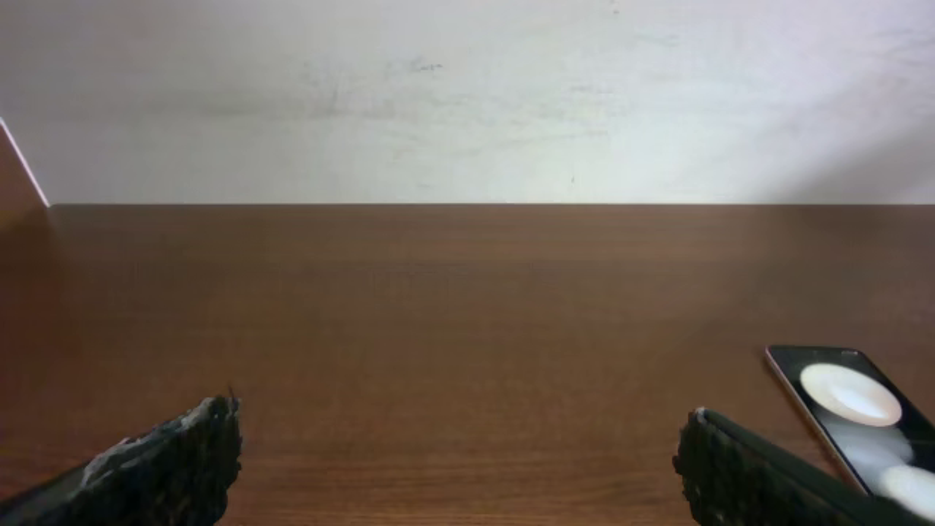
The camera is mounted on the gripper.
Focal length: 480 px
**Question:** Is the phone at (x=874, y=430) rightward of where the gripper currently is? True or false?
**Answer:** true

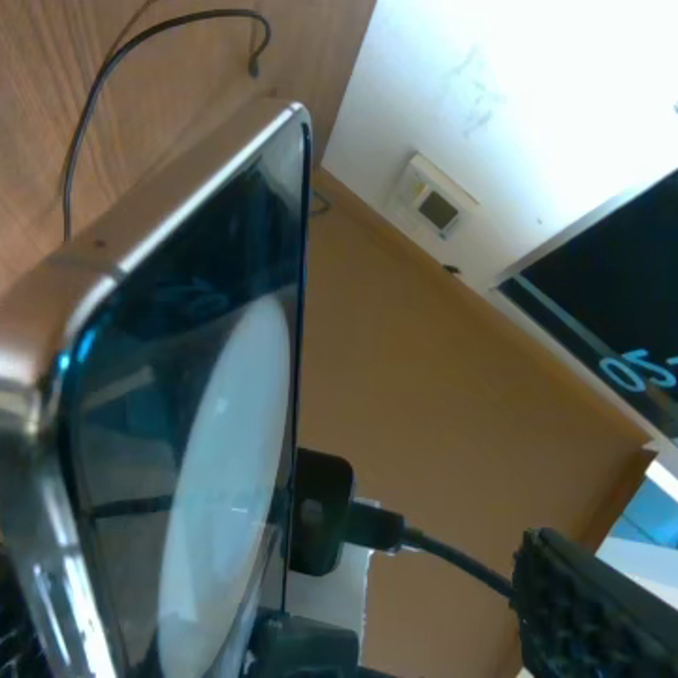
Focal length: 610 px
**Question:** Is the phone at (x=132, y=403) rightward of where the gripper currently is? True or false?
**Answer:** false

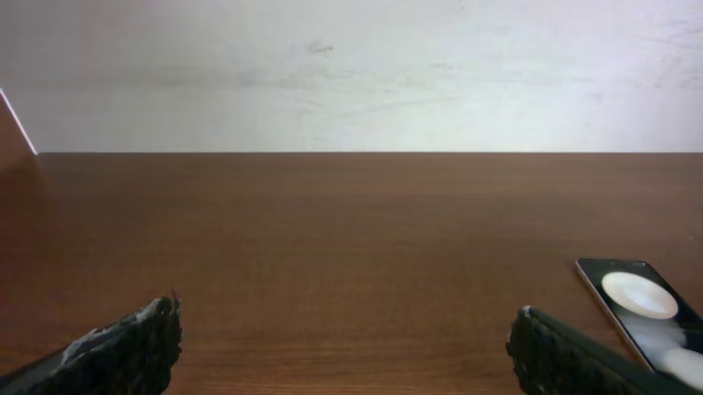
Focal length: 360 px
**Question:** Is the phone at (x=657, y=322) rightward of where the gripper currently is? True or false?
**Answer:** true

